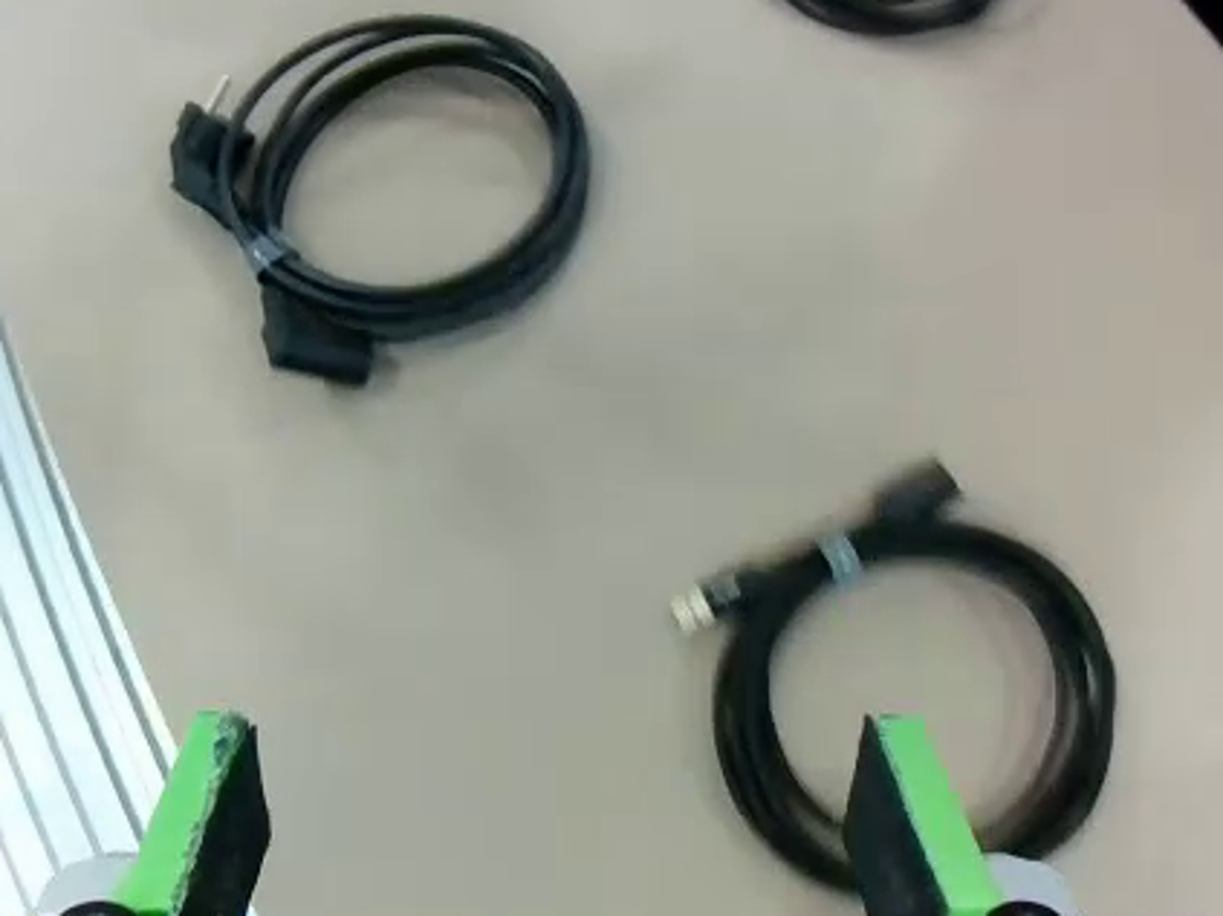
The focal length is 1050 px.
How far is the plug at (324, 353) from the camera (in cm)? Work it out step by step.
Actual span ≈ 4.9 cm
Edge pixels: (264, 319), (368, 378)
Span in pixels = √((368 - 264)² + (378 - 319)²) = 120 px
Depth = focal length × actual span / span in pixels = 1050 × 4.9 / 120 = 42.9 cm
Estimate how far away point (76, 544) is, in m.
0.58
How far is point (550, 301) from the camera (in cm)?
41.5
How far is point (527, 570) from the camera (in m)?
0.40
